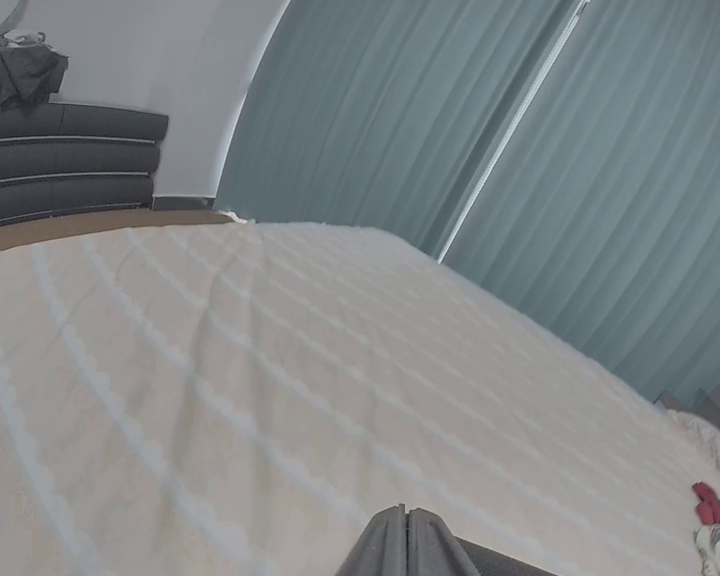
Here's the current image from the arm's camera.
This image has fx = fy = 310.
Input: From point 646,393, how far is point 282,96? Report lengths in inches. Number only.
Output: 104.0
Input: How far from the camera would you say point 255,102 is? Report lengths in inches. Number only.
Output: 71.8
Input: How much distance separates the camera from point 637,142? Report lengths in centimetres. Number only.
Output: 103.2
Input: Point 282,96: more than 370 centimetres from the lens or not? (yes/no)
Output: no
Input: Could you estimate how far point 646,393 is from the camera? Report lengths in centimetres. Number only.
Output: 114.5
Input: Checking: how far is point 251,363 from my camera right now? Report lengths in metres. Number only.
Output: 0.312
